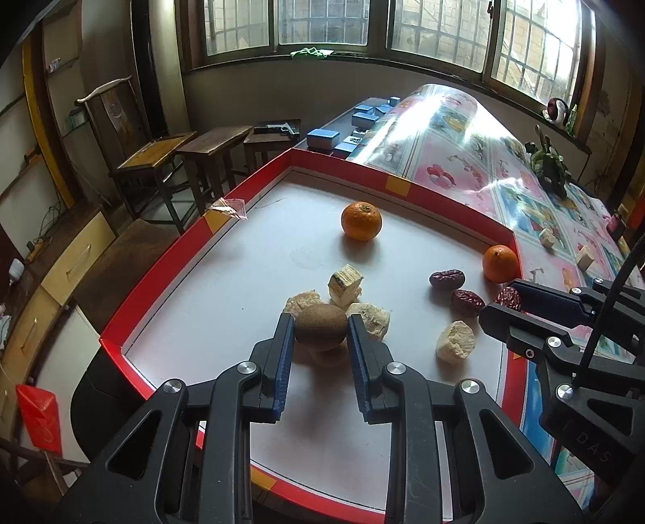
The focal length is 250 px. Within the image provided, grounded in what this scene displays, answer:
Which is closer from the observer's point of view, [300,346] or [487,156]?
[300,346]

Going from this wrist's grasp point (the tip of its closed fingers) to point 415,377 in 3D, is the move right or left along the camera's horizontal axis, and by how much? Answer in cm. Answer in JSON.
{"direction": "right", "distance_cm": 3.2}

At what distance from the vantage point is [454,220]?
0.228 m

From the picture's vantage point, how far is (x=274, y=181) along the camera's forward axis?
0.250 metres

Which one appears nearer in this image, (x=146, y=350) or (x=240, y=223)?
(x=146, y=350)

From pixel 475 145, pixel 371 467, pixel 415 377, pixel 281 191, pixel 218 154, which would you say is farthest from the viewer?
pixel 218 154

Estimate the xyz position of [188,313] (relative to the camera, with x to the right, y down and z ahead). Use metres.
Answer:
(-0.093, 0.036, 0.157)

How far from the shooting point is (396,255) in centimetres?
19.9

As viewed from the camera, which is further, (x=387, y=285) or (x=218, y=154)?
(x=218, y=154)

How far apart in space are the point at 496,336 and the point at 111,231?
166.8cm

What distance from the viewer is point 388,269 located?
0.621 feet

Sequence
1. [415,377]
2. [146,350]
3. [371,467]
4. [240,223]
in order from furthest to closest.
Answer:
1. [240,223]
2. [146,350]
3. [371,467]
4. [415,377]

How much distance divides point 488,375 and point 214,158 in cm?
122.0

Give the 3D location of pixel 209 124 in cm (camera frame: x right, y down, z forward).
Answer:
(-79.9, -100.9, 147.2)

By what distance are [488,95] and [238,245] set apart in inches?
54.56

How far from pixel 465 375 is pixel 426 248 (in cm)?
11.5

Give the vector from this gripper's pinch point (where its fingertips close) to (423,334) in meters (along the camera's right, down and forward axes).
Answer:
(0.072, 0.014, 0.025)

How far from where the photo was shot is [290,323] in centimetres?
11.2

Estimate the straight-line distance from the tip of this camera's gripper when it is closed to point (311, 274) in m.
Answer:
0.059

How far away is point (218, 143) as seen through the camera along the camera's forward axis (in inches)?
41.18

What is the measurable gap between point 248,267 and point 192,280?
0.046m

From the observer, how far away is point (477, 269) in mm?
197

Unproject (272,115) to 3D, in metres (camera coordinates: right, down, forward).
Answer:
(-0.293, -0.929, 1.340)

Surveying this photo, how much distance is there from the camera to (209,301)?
16.4 centimetres

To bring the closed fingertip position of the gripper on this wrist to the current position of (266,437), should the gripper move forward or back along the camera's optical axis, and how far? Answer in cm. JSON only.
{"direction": "back", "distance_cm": 1.9}

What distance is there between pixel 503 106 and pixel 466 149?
1042mm

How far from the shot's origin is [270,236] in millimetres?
205
